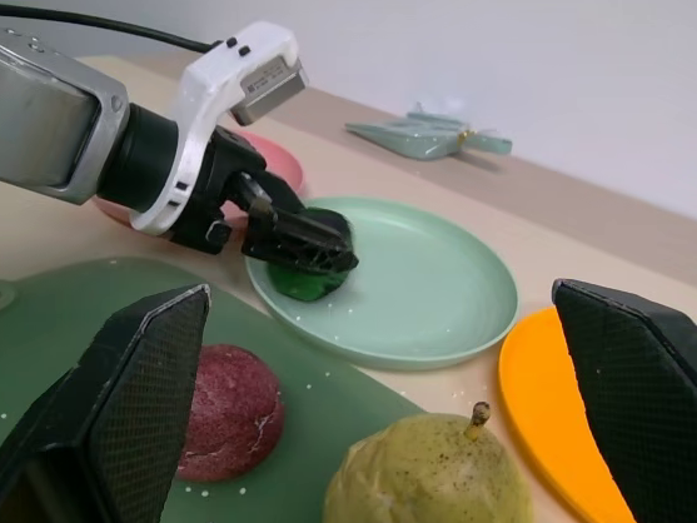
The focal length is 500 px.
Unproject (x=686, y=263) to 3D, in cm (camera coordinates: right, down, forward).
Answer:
(33.3, 0.2, 49.1)

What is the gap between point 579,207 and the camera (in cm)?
56.7

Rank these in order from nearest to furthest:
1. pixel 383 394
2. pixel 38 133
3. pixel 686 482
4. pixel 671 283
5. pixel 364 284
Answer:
pixel 686 482 < pixel 38 133 < pixel 383 394 < pixel 364 284 < pixel 671 283

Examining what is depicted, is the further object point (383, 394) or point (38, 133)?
point (383, 394)

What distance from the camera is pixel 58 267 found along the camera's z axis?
314mm

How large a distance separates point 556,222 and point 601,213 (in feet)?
0.275

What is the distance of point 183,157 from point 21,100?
0.226 feet

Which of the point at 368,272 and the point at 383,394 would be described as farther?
the point at 368,272

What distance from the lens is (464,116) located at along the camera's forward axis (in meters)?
0.693

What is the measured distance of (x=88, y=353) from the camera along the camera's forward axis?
0.219 feet

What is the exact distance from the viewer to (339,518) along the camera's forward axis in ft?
0.525

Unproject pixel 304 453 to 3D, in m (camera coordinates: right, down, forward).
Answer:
(-0.021, 0.091, 0.230)

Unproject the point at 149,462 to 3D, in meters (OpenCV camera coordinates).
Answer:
(-0.029, 0.029, 0.070)

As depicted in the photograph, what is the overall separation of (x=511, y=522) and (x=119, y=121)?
0.215 m

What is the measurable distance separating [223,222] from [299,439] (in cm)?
12.4

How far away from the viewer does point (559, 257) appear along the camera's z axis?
0.455 m

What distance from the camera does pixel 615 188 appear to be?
64.0cm

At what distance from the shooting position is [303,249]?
0.945ft

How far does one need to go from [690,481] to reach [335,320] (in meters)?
0.256

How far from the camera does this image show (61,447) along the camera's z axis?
53 millimetres

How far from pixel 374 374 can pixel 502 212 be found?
29.8 centimetres

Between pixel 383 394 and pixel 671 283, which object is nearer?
pixel 383 394

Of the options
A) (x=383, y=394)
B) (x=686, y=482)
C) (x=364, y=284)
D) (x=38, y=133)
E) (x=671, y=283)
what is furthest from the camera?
(x=671, y=283)
